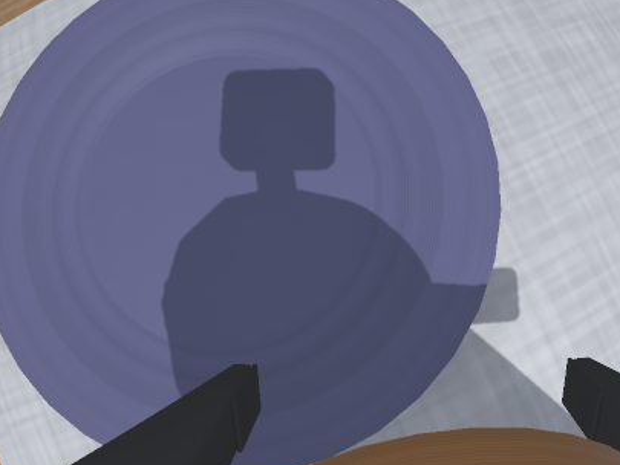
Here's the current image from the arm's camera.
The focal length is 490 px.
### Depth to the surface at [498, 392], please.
19.3 centimeters

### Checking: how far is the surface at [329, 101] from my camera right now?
21.6 centimeters

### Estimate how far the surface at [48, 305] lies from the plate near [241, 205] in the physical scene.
9.8 centimeters

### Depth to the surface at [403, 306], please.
18.9 centimeters

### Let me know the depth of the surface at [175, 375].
19.2 centimeters

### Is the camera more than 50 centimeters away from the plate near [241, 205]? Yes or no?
no

